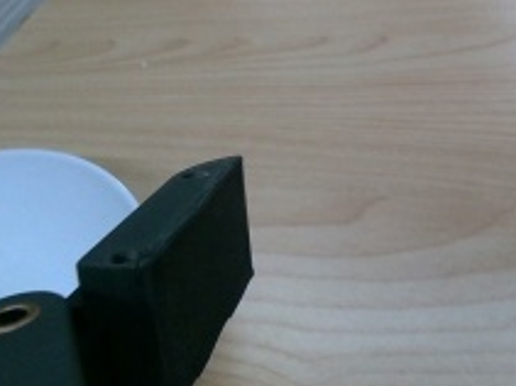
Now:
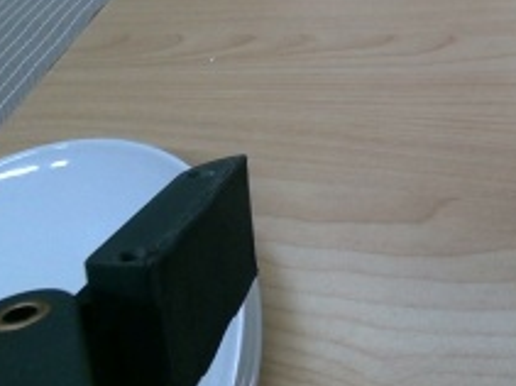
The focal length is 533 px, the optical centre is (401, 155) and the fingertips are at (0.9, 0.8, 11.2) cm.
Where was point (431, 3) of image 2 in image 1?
[365, 3]
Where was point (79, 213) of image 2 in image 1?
out of view
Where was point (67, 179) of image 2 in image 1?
out of view
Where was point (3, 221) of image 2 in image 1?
out of view
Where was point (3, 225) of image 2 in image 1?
out of view
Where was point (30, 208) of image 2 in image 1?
out of view
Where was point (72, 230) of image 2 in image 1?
out of view
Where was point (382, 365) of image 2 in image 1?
[308, 367]
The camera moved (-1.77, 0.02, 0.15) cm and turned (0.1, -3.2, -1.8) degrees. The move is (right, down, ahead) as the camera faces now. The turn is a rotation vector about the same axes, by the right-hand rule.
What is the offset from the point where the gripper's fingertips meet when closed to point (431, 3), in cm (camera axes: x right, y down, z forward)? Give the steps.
Same point in image 1: (365, 3)
Lens distortion: small
Corrected for the turn = (365, 3) rotated by (-0.1, 3.2, 1.8) degrees = (400, 4)
Parallax in x = 400 - 431 = -31 px
Pixels from centre = 400 - 401 = -1 px
Depth = (focal length × move right - pixels from centre × move ahead) / parallax = (533 × (-1.77) - (-1) × 0.15) / (-31) = (-943.41 - (-0.15)) / (-31) = -943.26 / (-31) = 30.4 cm
Right of the camera = (x - centre x) × depth / focal length = (431 - 401) × 30.4 / 533 = 1.7 cm
Down from the camera = (y - centre y) × depth / focal length = (3 - 155) × 30.4 / 533 = -8.7 cm
Offset = (right, down, depth) - fingertips = (1.7, -8.7, 30.4) - (0.9, 0.8, 11.2) = (0.8, -9.5, 19.2) cm
Between the fingers? no
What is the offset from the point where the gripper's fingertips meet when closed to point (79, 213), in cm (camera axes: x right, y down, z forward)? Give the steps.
Same point in image 1: out of view, so can't triangulate
Depth by eye ≈ 22.8 cm
Right of the camera = (x - centre x) × depth / focal length = (79 - 401) × 22.8 / 533 = -13.8 cm
Down from the camera = (y - centre y) × depth / focal length = (213 - 155) × 22.8 / 533 = 2.5 cm
Offset = (right, down, depth) - fingertips = (-13.8, 2.5, 22.8) - (0.9, 0.8, 11.2) = (-14.7, 1.7, 11.6) cm
Between the fingers? no
